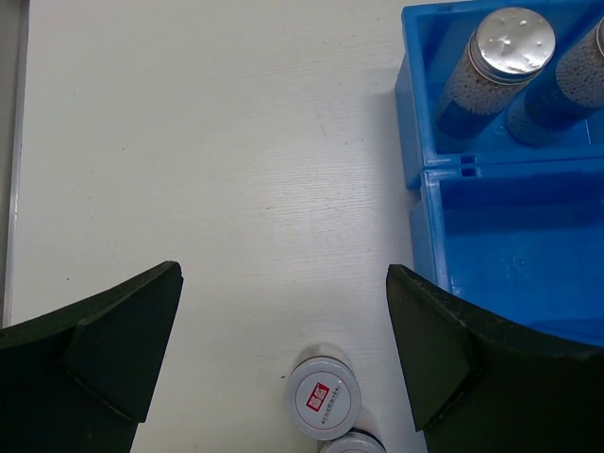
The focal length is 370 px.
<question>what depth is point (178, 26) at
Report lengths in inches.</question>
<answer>Close to 18.2 inches.</answer>
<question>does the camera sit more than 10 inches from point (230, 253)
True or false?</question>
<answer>true</answer>
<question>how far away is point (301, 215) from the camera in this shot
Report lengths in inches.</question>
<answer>It's 16.2 inches away.</answer>
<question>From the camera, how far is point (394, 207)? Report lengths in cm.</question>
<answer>About 40.7 centimeters from the camera.</answer>
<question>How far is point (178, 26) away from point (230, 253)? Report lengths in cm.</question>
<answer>Just about 29.6 centimeters.</answer>
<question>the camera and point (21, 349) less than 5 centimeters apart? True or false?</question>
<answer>false</answer>
